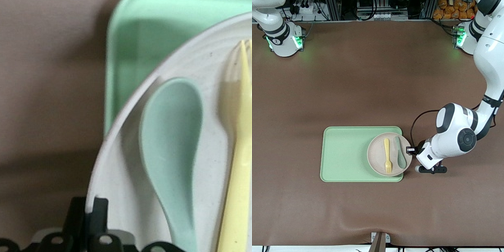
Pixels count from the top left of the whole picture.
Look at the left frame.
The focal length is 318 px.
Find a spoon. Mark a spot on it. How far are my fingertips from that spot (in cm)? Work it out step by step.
Where the fingertips would meet: pixel (88, 229), depth ≈ 16.4 cm
Spoon: pixel (172, 151), depth ≈ 16.7 cm
Forward = object depth − fingertip depth = 16.7 − 16.4 = 0.3 cm
Right of the fingertips ≈ 4.4 cm
Down from the fingertips ≈ -4.0 cm
Straight-line distance = √(forward² + right² + down²) = √(0.3² + 4.4² + (-4.0)²) = 6.0 cm
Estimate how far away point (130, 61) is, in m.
0.201
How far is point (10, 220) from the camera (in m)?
0.201
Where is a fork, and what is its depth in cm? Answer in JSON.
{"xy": [243, 154], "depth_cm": 20.3}
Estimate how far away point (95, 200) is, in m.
0.151
